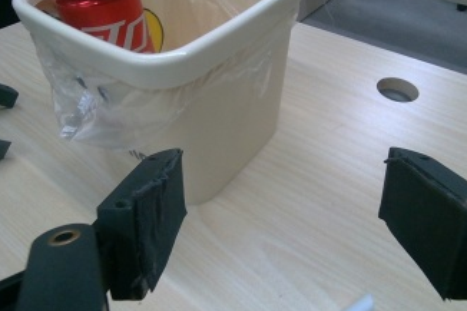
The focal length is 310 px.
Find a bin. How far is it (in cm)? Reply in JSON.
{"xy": [188, 98], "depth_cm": 17.9}
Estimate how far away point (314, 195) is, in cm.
27.6
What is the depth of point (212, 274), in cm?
22.9
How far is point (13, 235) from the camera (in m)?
0.25
